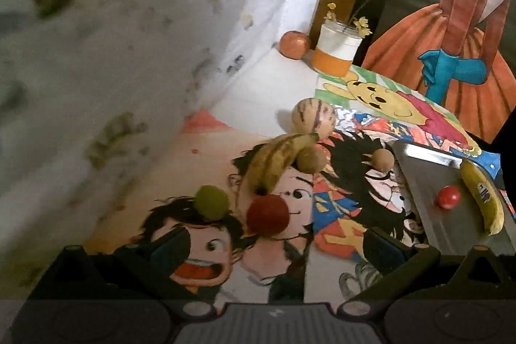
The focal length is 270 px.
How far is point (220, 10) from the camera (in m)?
0.178
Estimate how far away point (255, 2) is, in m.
0.277
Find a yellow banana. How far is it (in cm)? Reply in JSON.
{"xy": [482, 190], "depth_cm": 29.7}
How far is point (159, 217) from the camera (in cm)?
18.7
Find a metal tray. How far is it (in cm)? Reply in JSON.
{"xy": [454, 231], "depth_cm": 26.1}
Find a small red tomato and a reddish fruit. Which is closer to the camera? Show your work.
Small red tomato: pixel (448, 198), depth ~ 27.6 cm
Reddish fruit: pixel (269, 216), depth ~ 19.5 cm
Compare the depths: 19.5 < 27.6
Answer: reddish fruit
